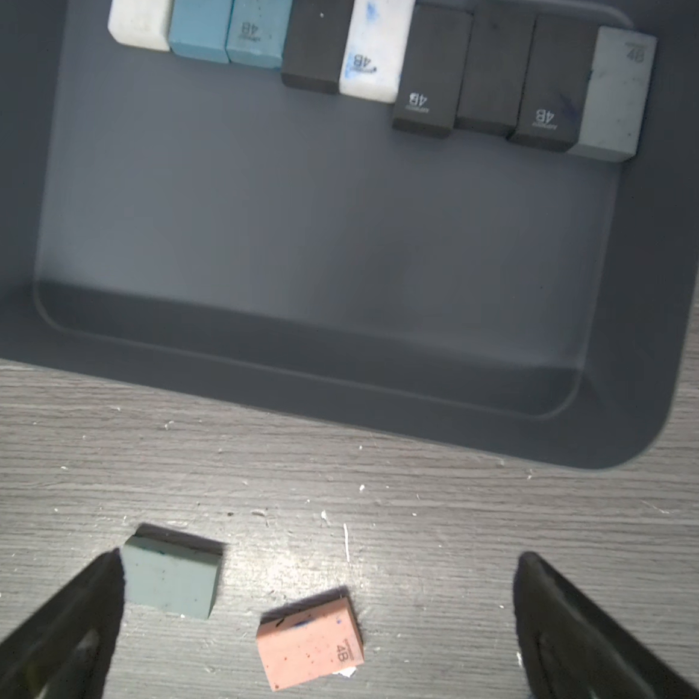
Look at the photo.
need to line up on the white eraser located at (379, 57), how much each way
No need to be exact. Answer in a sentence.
I'd say 2 cm to the right and 11 cm up.
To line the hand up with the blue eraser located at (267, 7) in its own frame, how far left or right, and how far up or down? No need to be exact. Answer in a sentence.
The sideways and vertical offset from the gripper's axis to the blue eraser located at (267, 7) is 3 cm to the left and 13 cm up.
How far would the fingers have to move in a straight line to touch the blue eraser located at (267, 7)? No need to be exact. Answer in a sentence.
I estimate 20 cm.
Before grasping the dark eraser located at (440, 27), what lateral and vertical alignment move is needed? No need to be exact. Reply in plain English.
Needs 4 cm to the right and 12 cm up to point at the dark eraser located at (440, 27).
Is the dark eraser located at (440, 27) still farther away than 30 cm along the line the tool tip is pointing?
no
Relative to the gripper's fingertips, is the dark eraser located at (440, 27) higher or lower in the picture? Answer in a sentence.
The dark eraser located at (440, 27) is higher in the picture.
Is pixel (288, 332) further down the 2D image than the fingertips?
No.
